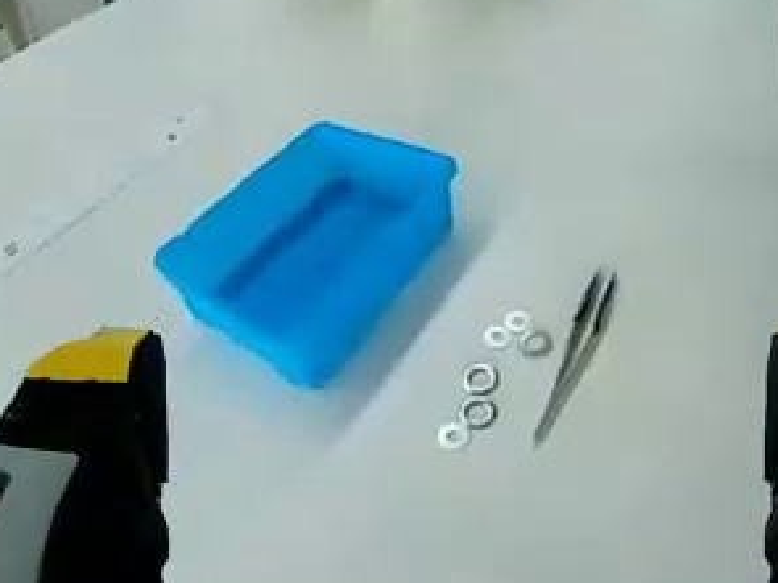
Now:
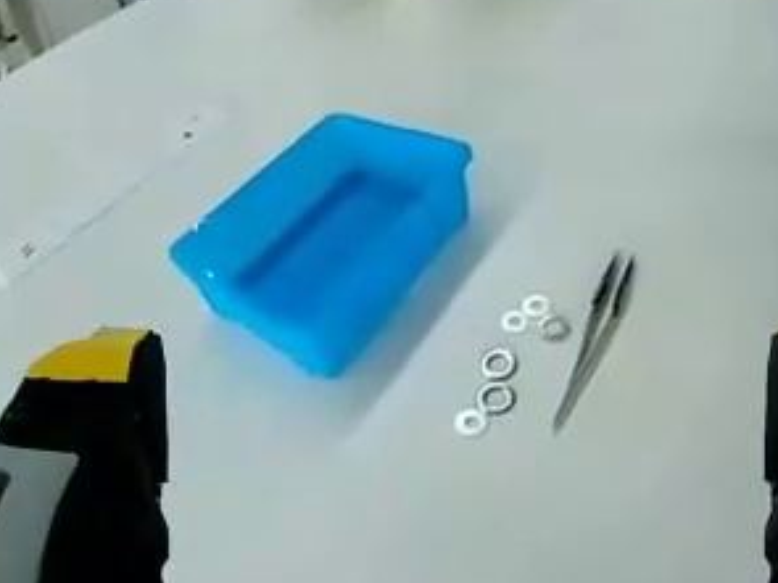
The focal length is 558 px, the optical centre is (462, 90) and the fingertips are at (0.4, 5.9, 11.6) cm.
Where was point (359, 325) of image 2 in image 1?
[344, 337]
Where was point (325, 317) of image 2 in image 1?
[309, 328]
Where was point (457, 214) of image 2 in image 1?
[441, 227]
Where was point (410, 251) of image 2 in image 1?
[395, 263]
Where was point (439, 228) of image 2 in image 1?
[423, 240]
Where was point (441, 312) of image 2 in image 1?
[424, 326]
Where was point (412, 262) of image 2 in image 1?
[397, 274]
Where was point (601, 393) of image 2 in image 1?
[584, 407]
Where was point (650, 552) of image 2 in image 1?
[632, 563]
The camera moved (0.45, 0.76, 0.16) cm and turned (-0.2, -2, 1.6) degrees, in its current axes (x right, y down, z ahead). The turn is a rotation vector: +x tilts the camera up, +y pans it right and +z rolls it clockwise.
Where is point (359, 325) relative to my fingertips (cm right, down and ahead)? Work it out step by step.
Same point in image 1: (344, 337)
Lens distortion: too large to triangulate
Depth ≈ 27.4 cm
Right of the camera ≈ -5.4 cm
Down from the camera ≈ 12.5 cm
Offset = (right, down, depth) - fingertips = (-5.4, 12.5, 27.4) - (0.4, 5.9, 11.6) = (-5.8, 6.6, 15.8) cm
Is that point where the fingertips would close? no
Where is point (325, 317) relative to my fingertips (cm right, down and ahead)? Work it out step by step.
Same point in image 1: (309, 328)
Lens distortion: too large to triangulate
Depth ≈ 24.6 cm
Right of the camera ≈ -6.6 cm
Down from the camera ≈ 10.9 cm
Offset = (right, down, depth) - fingertips = (-6.6, 10.9, 24.6) - (0.4, 5.9, 11.6) = (-7.0, 5.0, 13.0) cm
Is that point where the fingertips would close? no
